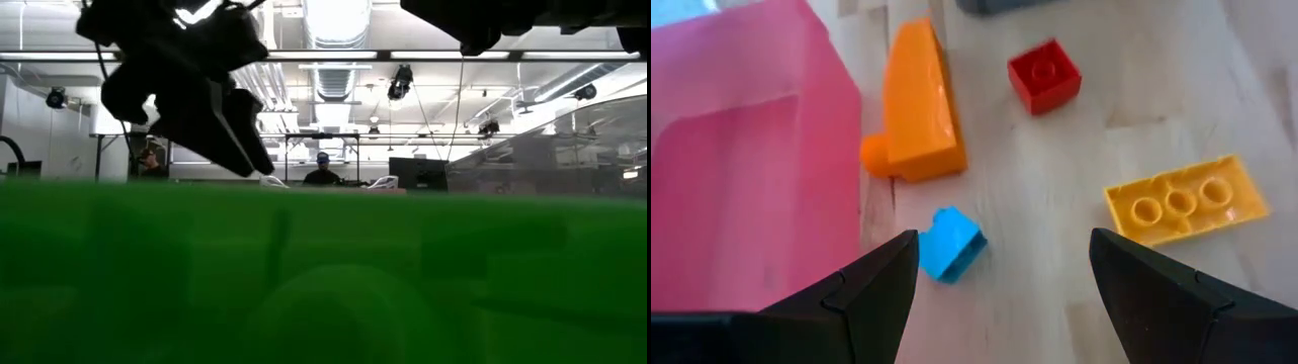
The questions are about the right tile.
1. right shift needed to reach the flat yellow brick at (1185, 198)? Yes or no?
Yes
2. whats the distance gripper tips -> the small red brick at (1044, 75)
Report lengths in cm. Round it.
12 cm
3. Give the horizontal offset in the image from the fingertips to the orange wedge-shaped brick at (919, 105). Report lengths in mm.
Left by 43 mm
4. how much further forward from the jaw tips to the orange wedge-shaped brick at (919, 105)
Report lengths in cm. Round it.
9 cm
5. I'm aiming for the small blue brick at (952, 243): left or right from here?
Left
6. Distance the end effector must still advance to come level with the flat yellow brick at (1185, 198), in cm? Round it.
4 cm
